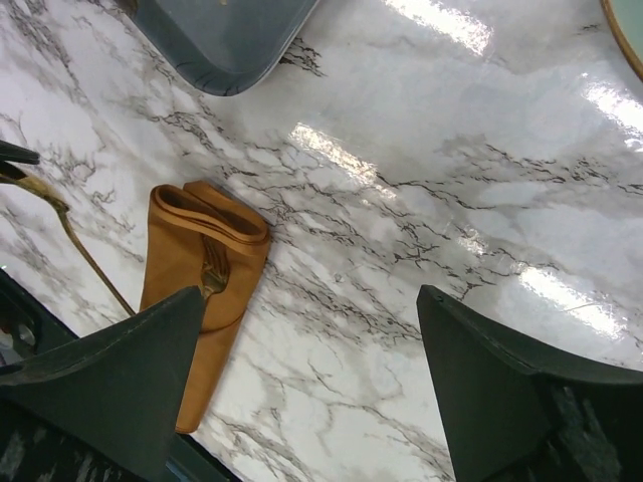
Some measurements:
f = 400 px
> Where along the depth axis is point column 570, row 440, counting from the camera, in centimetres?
5.9 cm
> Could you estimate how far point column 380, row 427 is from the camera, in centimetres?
27.7 cm
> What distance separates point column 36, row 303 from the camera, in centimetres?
46.0 cm
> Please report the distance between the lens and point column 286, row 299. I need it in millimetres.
273 mm
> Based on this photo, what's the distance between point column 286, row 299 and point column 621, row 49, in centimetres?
21.6 cm
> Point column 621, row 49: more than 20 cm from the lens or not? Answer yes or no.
no
